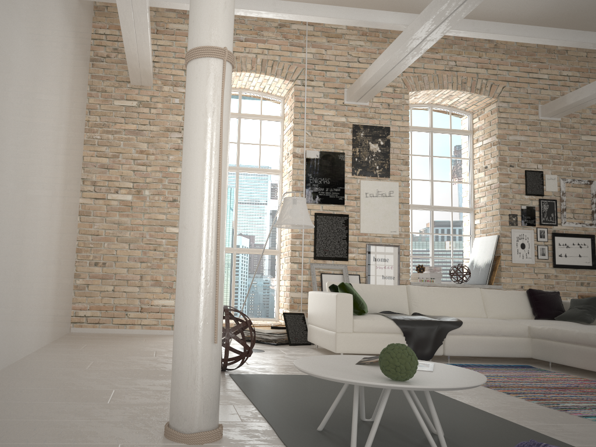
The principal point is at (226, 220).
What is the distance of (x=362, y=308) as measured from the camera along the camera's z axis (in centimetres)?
544

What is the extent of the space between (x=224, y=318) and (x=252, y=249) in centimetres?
349

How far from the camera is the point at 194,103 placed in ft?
8.50

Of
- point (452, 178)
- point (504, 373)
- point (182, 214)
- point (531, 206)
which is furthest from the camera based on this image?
point (452, 178)

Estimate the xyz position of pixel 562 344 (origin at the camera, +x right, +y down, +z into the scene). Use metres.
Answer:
(3.25, 1.19, 5.02)

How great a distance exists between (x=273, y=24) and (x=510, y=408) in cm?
617

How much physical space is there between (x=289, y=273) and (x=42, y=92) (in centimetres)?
418

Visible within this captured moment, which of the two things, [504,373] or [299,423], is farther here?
[504,373]

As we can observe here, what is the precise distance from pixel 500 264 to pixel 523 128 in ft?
7.09

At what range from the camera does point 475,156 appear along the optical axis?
28.1 feet

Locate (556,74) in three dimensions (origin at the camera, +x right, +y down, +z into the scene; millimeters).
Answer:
(5248, -2321, 8247)

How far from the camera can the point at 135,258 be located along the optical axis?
7.15 meters

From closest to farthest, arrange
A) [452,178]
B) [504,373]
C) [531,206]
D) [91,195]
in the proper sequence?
[504,373]
[91,195]
[531,206]
[452,178]

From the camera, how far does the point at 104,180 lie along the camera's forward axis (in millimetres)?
7226

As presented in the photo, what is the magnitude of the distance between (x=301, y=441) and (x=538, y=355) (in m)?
4.07

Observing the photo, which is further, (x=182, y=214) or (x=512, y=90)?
(x=512, y=90)

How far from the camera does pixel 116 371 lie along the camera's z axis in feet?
13.6

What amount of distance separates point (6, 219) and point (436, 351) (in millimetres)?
4289

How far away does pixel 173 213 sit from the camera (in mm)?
7281

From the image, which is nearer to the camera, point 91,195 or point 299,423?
point 299,423

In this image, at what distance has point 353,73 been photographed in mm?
7842

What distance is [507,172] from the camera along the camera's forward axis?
796 cm

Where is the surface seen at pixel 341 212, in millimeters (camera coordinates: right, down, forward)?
(1686, -118, 7576)
